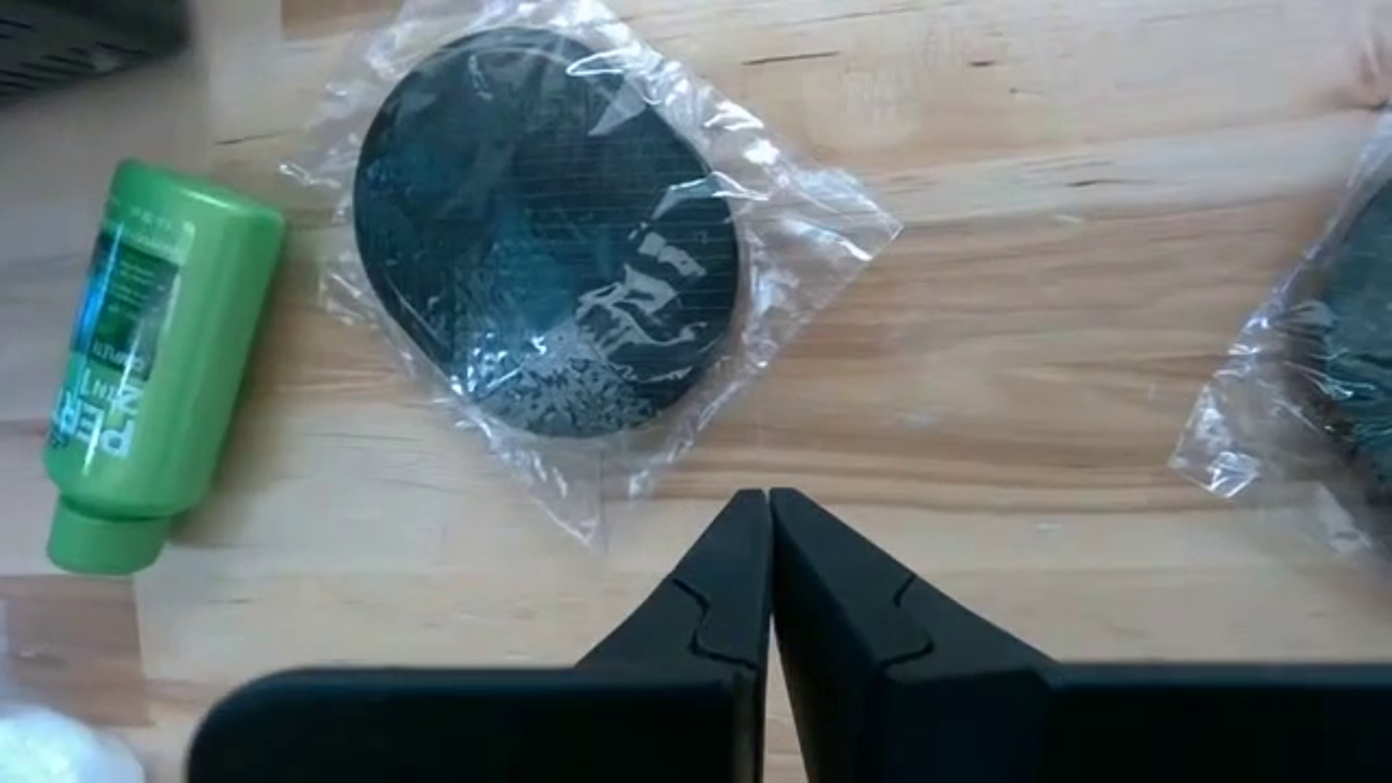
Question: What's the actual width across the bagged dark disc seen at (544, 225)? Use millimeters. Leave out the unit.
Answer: 98

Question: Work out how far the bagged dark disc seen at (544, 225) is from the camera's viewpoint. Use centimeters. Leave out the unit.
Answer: 15.5

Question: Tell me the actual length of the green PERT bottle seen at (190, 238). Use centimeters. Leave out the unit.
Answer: 9.8

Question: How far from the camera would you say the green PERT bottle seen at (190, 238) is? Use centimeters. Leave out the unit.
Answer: 15.5

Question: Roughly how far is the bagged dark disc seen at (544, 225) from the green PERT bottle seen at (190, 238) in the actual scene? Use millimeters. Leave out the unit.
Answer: 79

